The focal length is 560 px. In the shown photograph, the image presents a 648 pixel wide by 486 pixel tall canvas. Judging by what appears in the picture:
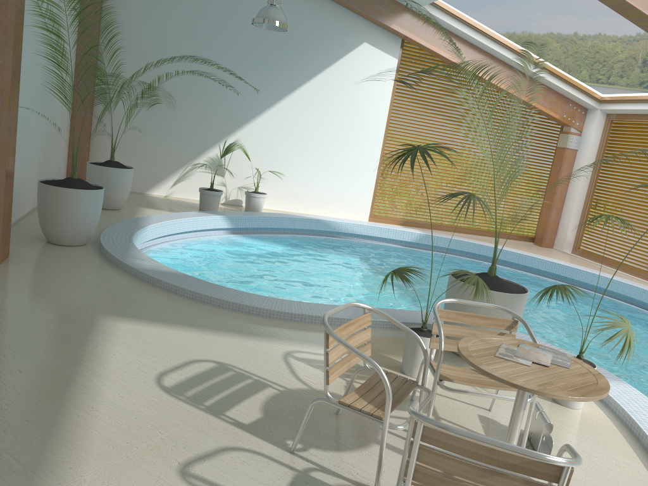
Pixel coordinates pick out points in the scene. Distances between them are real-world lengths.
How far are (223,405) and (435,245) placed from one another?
8187 millimetres

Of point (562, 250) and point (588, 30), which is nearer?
point (562, 250)

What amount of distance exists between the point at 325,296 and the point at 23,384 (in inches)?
157

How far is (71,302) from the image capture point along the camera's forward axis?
4.43m

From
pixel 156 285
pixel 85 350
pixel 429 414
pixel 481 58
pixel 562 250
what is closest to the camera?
pixel 429 414

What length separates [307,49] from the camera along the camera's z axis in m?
10.5

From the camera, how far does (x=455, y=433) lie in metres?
1.88

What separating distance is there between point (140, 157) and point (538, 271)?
758 cm

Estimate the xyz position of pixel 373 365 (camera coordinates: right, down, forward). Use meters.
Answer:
(0.23, 0.57, 2.60)

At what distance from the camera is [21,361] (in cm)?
336

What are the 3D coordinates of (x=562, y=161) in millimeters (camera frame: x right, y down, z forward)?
(5116, -1755, 12019)

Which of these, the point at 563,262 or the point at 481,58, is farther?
the point at 481,58

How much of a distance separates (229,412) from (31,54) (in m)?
5.36

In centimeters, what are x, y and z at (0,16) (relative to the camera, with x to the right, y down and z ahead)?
(-266, -186, 462)

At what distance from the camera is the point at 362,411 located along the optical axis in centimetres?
269

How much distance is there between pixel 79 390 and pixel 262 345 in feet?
4.62

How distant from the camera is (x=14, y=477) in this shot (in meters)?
2.37

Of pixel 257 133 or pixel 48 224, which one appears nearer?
pixel 48 224

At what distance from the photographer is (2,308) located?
13.4 feet

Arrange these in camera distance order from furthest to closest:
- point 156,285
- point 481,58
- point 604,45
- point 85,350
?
point 604,45 > point 481,58 > point 156,285 > point 85,350

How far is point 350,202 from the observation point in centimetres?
1136

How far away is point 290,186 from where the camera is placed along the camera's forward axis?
11.0 metres

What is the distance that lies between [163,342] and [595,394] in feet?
9.15
